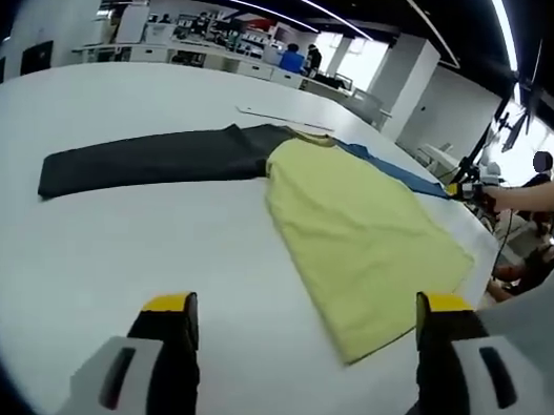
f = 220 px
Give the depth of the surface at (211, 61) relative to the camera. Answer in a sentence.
The surface at (211, 61) has a depth from the camera of 356.4 centimetres.
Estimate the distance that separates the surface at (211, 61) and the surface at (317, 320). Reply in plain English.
Straight-line distance, the surface at (211, 61) to the surface at (317, 320): 471.3 centimetres.
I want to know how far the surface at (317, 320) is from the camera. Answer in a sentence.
The z-distance from the camera to the surface at (317, 320) is 15.5 centimetres.
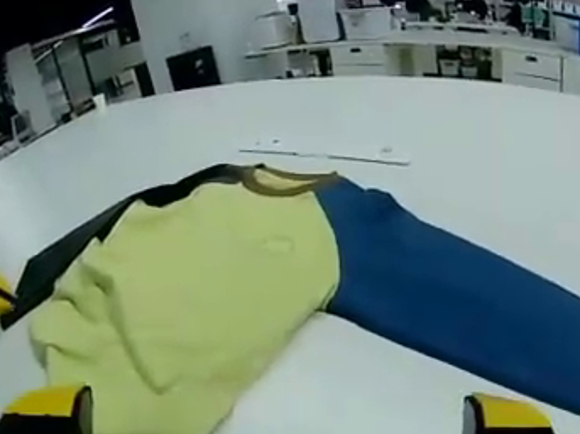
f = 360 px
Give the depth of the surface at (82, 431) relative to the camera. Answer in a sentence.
The surface at (82, 431) has a depth from the camera of 7.3 centimetres.
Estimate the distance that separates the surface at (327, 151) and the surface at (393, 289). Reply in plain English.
Straight-line distance, the surface at (327, 151) to the surface at (393, 289): 31.2 centimetres.
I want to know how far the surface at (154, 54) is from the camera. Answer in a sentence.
The z-distance from the camera to the surface at (154, 54) is 287.9 centimetres.
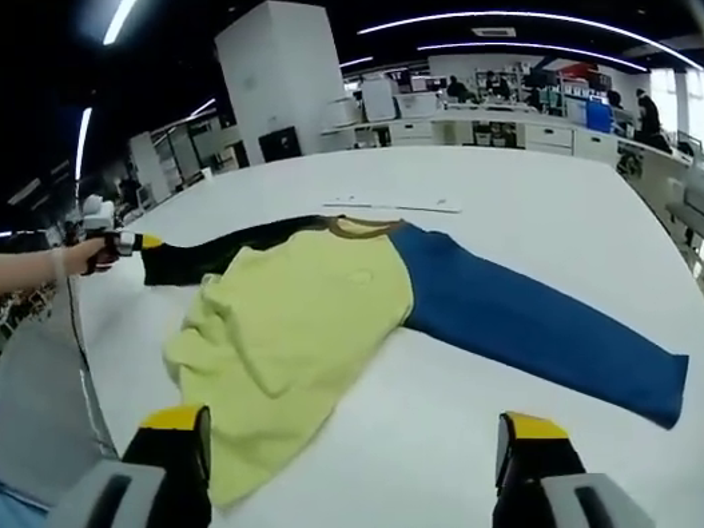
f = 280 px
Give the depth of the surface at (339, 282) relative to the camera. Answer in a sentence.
The surface at (339, 282) has a depth from the camera of 33.7 centimetres.
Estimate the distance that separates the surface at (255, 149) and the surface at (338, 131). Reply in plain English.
Straight-line distance, the surface at (255, 149) to the surface at (338, 131): 103.1 centimetres.
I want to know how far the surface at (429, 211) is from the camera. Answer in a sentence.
The z-distance from the camera to the surface at (429, 211) is 47.3 centimetres.
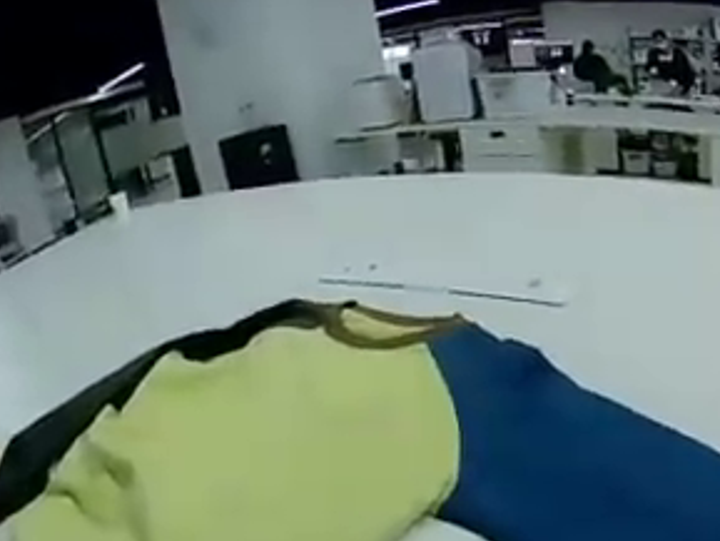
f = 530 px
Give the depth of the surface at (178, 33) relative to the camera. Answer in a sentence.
The surface at (178, 33) has a depth from the camera of 306.9 centimetres.
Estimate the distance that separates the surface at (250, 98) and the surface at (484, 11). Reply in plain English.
Straight-line distance, the surface at (250, 98) to the surface at (484, 11): 421.5 centimetres.
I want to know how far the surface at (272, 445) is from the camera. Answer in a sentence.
The z-distance from the camera to the surface at (272, 445) is 32.4 centimetres.
